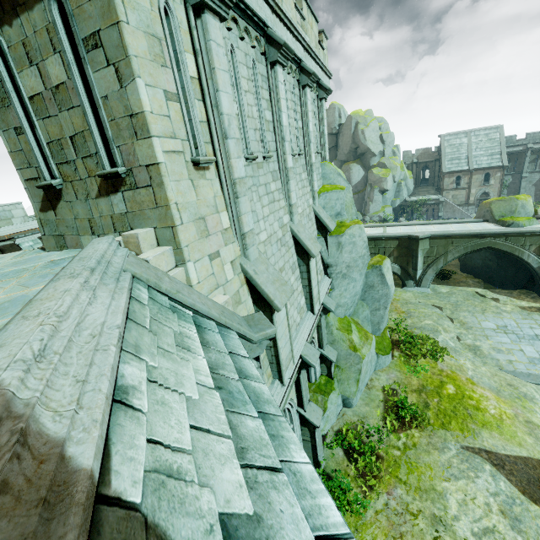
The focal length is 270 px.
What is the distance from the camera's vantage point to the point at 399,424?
1141cm

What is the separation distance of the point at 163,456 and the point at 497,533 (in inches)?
487

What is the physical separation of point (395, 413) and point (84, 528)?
13674 millimetres

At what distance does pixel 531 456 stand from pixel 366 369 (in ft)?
20.5

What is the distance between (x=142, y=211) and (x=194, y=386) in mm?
3250

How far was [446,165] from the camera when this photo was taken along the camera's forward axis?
4578cm

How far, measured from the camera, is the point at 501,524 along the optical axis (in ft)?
27.4

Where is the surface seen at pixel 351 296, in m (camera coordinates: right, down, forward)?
(4.00, 1.31, 13.26)

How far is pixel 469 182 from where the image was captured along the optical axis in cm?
4506

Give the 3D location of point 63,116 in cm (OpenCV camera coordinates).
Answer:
(-325, -241, 425)

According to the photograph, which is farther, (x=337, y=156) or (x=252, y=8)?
(x=337, y=156)

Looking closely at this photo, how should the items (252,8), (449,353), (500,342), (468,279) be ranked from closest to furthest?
1. (252,8)
2. (449,353)
3. (500,342)
4. (468,279)

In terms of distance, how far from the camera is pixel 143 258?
13.0 feet

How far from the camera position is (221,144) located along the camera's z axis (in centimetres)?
514

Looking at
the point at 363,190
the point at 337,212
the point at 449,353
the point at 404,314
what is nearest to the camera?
the point at 337,212

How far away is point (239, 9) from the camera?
18.9ft

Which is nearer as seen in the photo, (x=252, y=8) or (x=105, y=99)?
(x=105, y=99)

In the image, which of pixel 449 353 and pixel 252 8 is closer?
pixel 252 8

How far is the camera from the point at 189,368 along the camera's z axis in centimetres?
234

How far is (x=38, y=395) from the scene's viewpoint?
45.8 inches

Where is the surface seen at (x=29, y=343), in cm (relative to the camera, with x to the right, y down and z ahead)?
(-124, 38, 139)

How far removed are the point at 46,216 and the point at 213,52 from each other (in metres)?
4.41

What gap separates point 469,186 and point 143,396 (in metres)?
57.4
